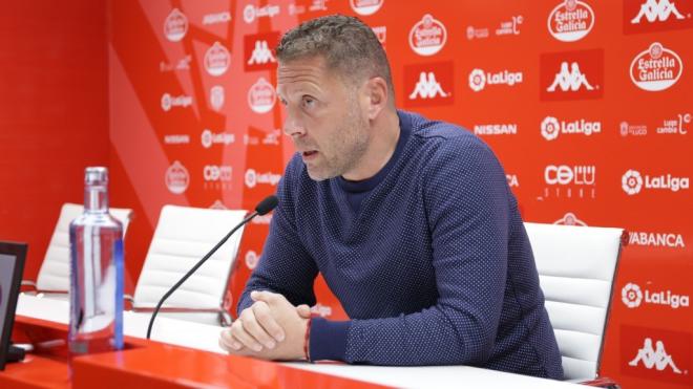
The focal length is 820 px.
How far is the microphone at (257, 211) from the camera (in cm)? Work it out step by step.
Opposite edges: (276, 194), (146, 329)
Real size parallel to the image plane ≈ 41.6 cm
Apparent size = √((276 - 146)² + (329 - 194)²) = 187 px
Depth = focal length × real size / apparent size = 820 × 41.6 / 187 = 182.4 cm
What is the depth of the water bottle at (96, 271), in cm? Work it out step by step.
Opposite edges: (96, 166), (94, 353)
Real size parallel to the image plane ≈ 29.6 cm
Apparent size = √((96 - 94)² + (353 - 166)²) = 187 px
Depth = focal length × real size / apparent size = 820 × 29.6 / 187 = 129.8 cm
